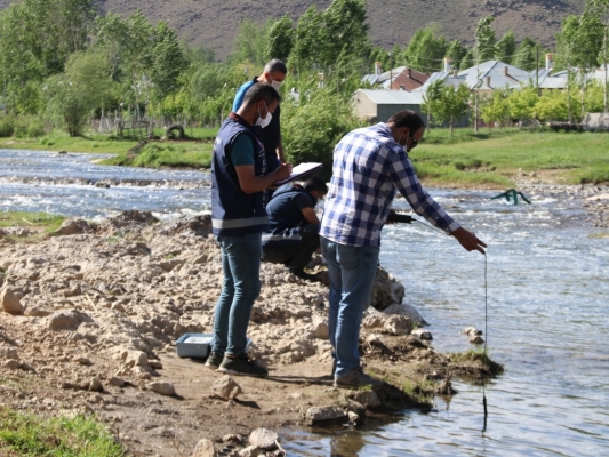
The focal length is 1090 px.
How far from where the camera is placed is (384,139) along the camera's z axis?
774cm

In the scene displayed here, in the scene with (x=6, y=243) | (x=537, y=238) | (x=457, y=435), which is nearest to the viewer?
(x=457, y=435)

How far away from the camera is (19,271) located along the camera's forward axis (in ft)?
37.3

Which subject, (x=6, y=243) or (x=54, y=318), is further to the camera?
(x=6, y=243)

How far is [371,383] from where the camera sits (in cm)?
815

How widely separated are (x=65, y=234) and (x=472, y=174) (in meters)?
30.8

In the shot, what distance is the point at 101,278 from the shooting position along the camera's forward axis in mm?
11215

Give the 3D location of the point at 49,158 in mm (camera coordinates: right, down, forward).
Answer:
(-13898, -3833, 59452)

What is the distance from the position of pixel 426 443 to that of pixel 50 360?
2694 mm

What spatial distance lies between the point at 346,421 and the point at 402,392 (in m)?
0.91

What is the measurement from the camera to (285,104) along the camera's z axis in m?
44.4

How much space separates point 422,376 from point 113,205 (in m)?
22.1

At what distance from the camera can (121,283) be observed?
10935 millimetres

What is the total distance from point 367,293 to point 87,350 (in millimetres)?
2161

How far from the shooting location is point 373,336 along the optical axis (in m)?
9.78

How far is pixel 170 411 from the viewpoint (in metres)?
7.04

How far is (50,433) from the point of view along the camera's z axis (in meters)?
5.67

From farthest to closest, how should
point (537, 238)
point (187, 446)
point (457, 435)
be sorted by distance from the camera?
point (537, 238), point (457, 435), point (187, 446)

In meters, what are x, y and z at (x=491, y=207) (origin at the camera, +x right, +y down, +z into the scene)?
(5.82, -0.66, 33.91)

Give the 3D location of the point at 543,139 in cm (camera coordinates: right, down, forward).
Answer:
(1394, -517, 6380)

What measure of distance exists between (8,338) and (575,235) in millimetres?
19673

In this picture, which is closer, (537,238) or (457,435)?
(457,435)

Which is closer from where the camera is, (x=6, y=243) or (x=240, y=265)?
(x=240, y=265)
